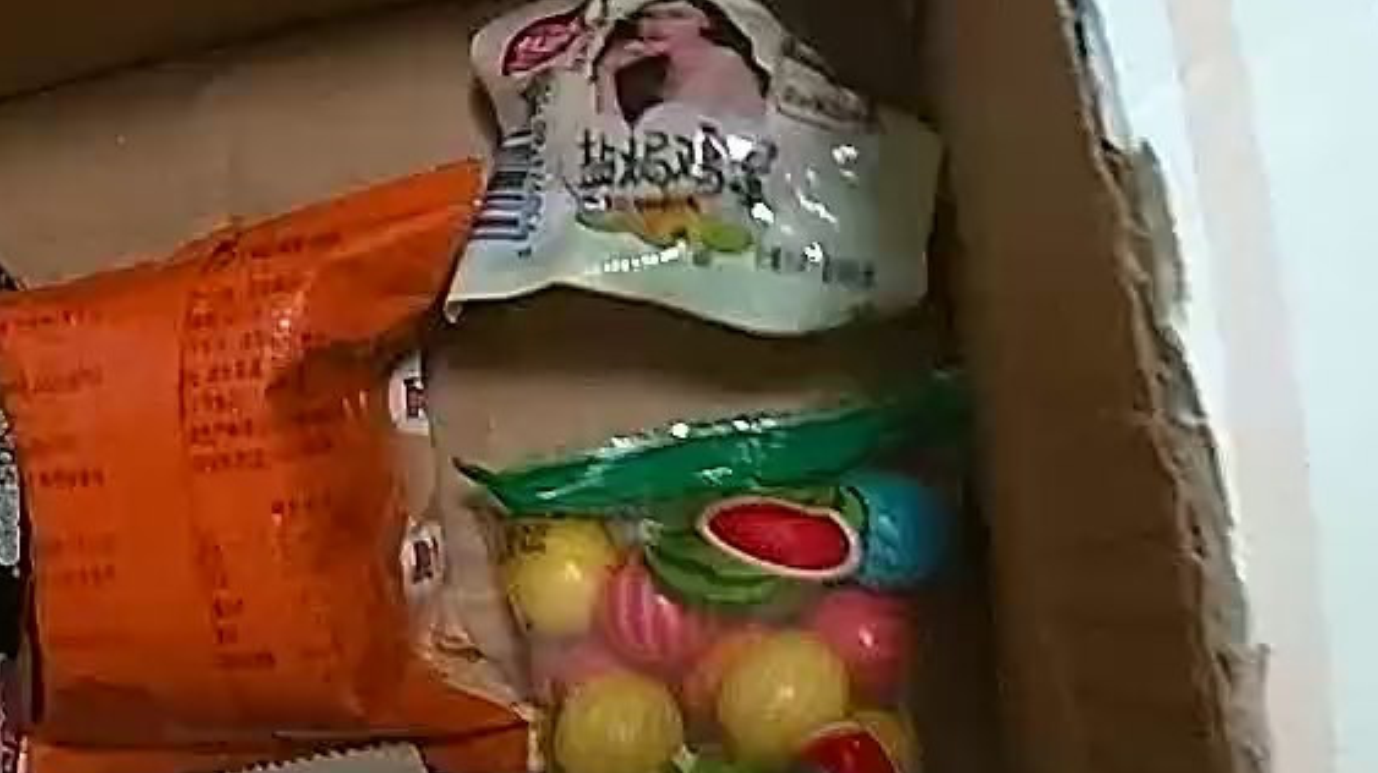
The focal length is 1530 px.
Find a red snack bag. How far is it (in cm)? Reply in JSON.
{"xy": [228, 453], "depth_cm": 18.0}
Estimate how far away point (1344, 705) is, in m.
0.212
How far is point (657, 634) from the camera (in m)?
0.191
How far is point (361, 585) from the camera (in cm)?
18.6
